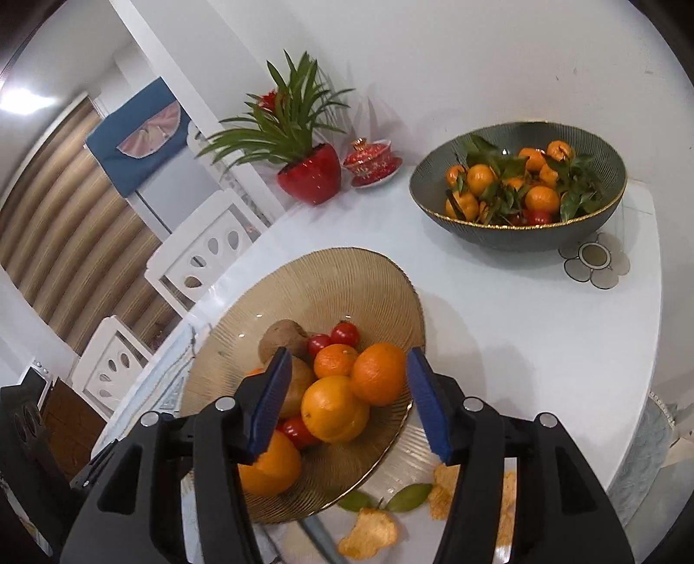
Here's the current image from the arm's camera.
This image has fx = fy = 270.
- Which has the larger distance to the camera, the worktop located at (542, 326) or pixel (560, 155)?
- Comparing the worktop located at (542, 326) with pixel (560, 155), the object at greater depth is pixel (560, 155).
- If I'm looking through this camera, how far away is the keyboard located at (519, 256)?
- I don't see a keyboard.
